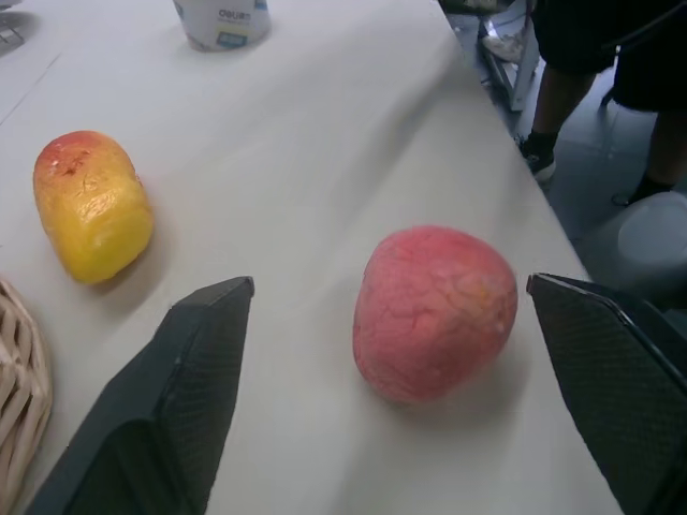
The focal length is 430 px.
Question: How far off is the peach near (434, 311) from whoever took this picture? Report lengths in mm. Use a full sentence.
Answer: The estimated depth of the peach near (434, 311) from the camera is 122 millimeters.

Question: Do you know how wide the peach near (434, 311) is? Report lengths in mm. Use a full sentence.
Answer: The real width of the peach near (434, 311) is roughly 49 millimeters.

